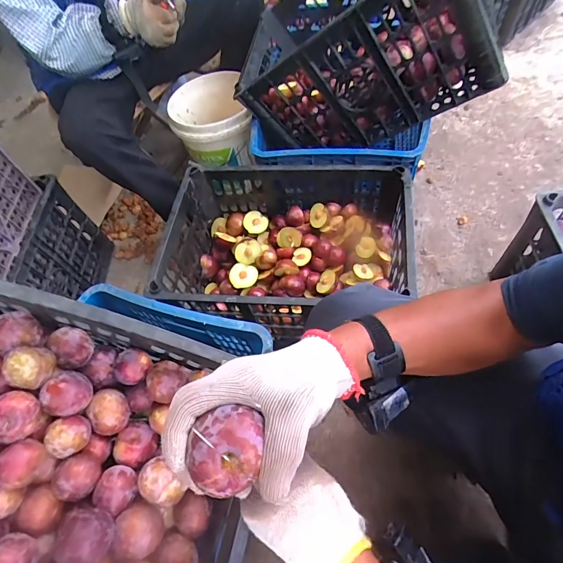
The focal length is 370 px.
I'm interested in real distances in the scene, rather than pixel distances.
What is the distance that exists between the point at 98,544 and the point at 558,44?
1.857 metres

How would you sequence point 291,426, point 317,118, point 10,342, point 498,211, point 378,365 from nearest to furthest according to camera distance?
1. point 291,426
2. point 378,365
3. point 10,342
4. point 317,118
5. point 498,211

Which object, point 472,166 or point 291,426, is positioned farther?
point 472,166

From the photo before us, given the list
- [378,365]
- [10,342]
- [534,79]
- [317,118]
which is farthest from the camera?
[534,79]

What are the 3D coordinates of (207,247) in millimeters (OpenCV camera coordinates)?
(-190, -86, 935)

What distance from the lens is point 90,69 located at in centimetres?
89.7

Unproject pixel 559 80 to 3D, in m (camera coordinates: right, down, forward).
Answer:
(0.918, -0.663, 1.213)

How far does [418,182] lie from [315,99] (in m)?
0.443

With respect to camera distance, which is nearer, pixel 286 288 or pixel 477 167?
pixel 286 288

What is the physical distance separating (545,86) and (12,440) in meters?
1.640

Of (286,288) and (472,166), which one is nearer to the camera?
(286,288)

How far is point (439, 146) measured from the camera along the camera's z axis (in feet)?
3.754

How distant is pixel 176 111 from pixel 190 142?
181 mm

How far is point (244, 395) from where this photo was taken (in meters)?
0.281

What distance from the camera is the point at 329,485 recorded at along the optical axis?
0.297m

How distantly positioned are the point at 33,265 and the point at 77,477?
0.557 metres

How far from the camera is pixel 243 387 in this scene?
11.29 inches

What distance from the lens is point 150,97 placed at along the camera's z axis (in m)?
1.073

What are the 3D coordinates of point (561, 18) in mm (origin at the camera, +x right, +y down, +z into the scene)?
(1062, -1000, 1395)

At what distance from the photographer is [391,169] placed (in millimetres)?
763

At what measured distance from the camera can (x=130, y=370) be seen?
1.596 ft

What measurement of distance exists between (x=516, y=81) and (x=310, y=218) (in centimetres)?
98.0

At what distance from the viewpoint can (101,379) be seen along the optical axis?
49.3cm
